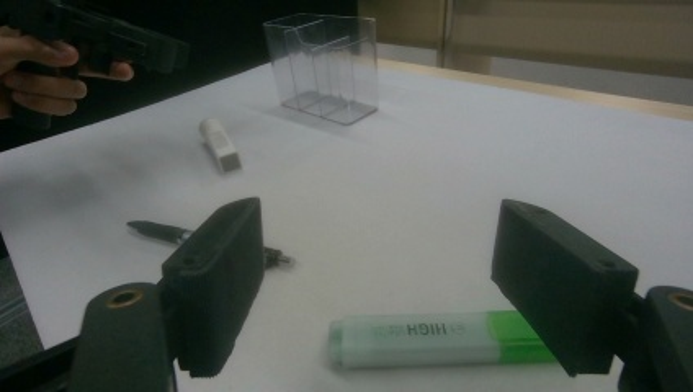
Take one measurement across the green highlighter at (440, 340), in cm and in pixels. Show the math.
True span: about 2.3 cm
Opposite edges: (440, 314), (441, 364)
Span in the image = sqrt((441 - 440)^2 + (364 - 314)^2) = 50 px
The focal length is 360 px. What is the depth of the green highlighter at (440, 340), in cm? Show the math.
Depth = focal length * true span / span in the image = 360 * 2.3 / 50 = 16.6 cm
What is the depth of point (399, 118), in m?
0.41
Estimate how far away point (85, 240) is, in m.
0.28
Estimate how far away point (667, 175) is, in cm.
27.9
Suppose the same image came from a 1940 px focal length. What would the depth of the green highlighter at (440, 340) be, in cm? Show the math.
Depth = focal length * true span / span in the image = 1940 * 2.3 / 50 = 89.2 cm
